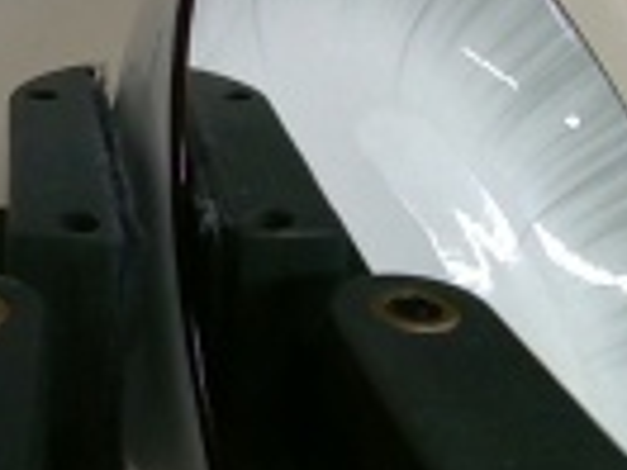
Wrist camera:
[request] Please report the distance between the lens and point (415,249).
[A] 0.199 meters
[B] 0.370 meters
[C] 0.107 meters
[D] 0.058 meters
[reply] [A]
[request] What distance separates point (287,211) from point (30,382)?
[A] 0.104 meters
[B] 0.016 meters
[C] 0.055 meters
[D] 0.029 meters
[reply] [D]
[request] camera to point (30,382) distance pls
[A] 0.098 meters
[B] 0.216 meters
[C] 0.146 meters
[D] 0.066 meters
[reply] [D]
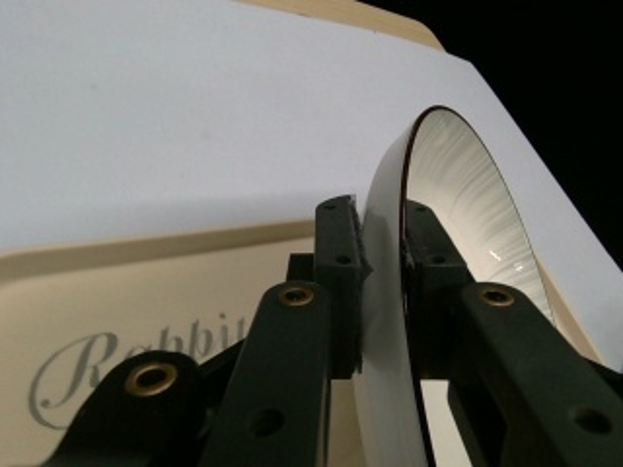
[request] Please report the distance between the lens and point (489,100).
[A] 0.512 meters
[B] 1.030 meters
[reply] [A]
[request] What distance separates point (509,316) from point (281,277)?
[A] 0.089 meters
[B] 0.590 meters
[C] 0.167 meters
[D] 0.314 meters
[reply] [C]
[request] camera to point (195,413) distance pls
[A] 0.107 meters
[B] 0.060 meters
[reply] [B]
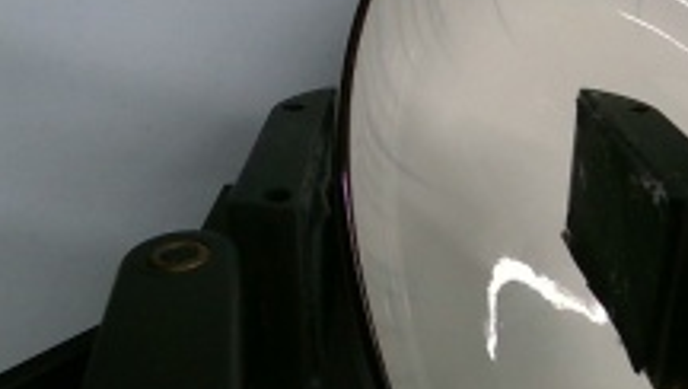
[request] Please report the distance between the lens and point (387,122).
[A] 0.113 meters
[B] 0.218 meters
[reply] [A]
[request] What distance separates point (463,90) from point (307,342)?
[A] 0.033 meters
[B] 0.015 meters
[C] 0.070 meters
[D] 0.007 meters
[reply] [C]
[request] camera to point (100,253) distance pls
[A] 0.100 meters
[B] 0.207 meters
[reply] [A]
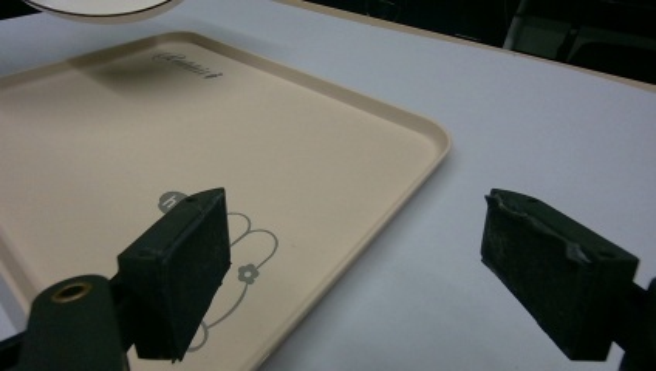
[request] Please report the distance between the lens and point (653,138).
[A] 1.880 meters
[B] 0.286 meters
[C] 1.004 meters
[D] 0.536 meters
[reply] [B]
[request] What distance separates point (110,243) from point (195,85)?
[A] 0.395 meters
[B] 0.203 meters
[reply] [B]
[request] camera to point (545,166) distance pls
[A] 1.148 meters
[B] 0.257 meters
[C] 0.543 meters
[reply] [B]
